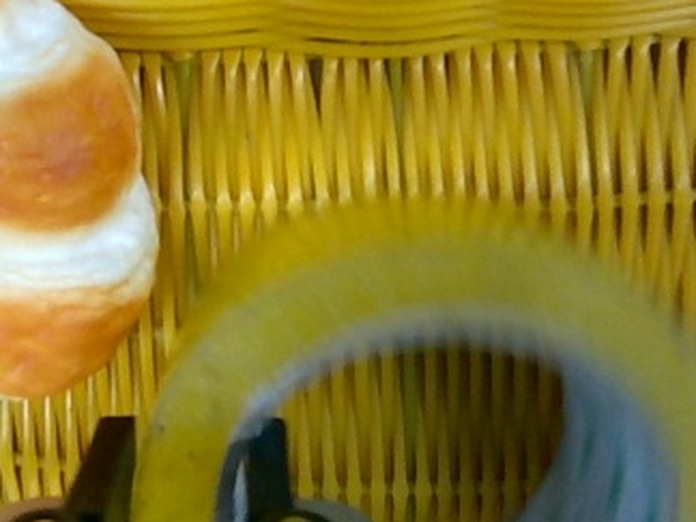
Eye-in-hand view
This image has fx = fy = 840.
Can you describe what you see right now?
A blurry roll of yellowish tape is close to the camera in front of a yellow woven basket, with a bread-like item in golden brown and white at the left and dark gripper fingers at the bottom.
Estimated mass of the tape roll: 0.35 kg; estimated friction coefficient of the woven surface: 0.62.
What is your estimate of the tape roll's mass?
The tape roll's estimated mass is 0.35 kg.
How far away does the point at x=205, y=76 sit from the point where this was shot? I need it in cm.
Along the camera's viewing axis, the point at x=205, y=76 is 18.1 cm out.
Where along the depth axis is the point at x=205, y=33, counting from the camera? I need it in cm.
In camera coordinates, the point at x=205, y=33 has a depth of 17.1 cm.
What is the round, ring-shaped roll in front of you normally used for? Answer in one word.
Sticking
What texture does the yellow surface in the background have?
Woven, wicker-like
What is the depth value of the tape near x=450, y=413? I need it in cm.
In this image, the depth of the tape near x=450, y=413 is roughly 20.5 cm.
